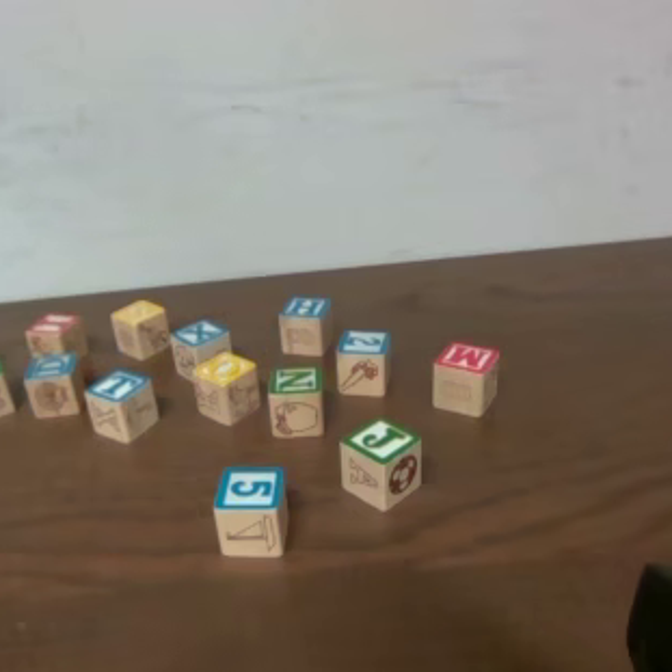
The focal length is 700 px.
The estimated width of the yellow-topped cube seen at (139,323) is 1.6 inches.
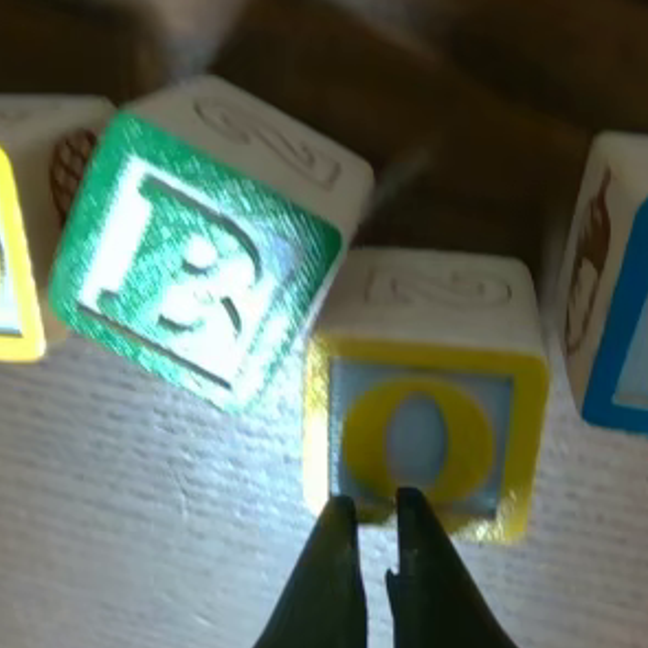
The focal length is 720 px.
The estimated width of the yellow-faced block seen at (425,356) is 1.2 inches.
